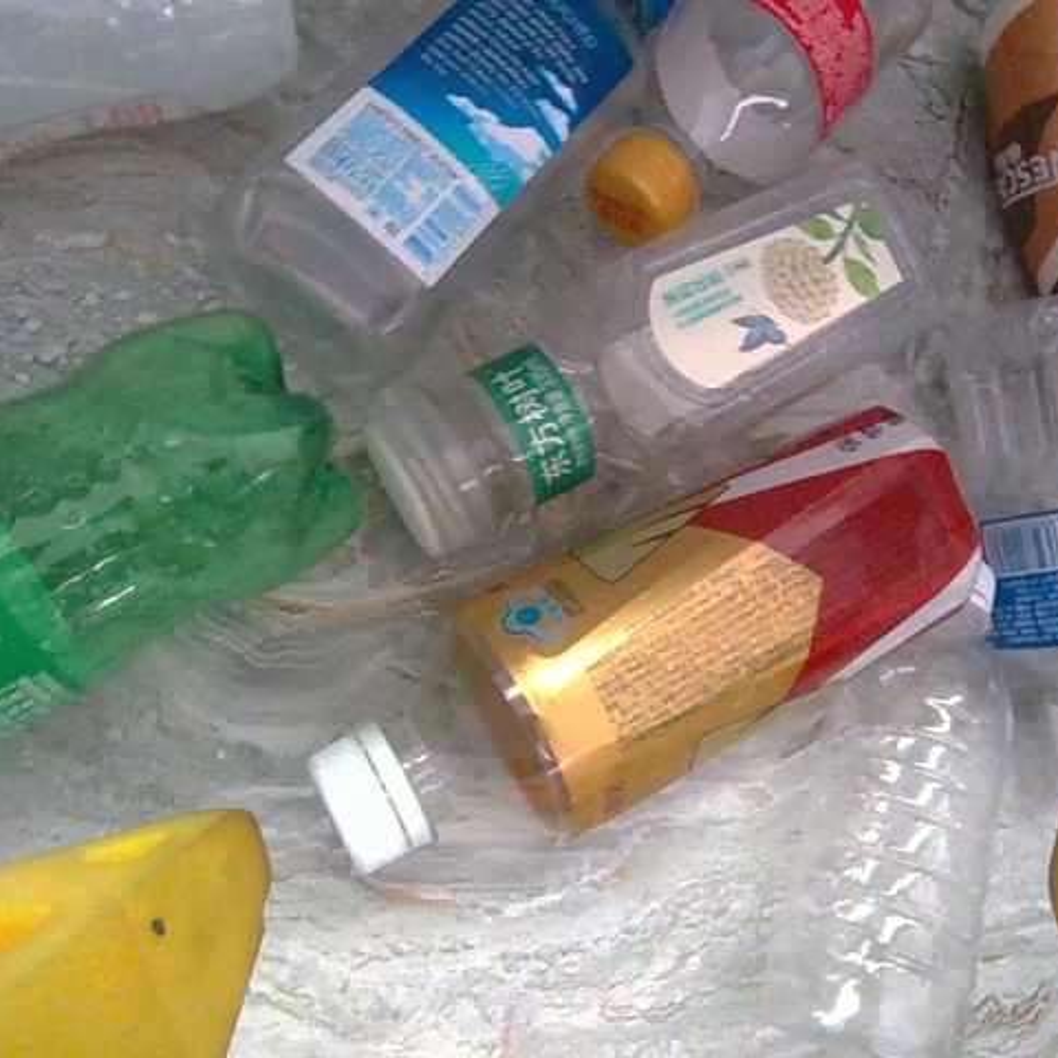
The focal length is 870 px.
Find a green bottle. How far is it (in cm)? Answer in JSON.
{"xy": [164, 486], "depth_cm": 16.6}
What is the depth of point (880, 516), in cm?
22.7
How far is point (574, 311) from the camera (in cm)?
22.2
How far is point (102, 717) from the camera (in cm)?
20.4
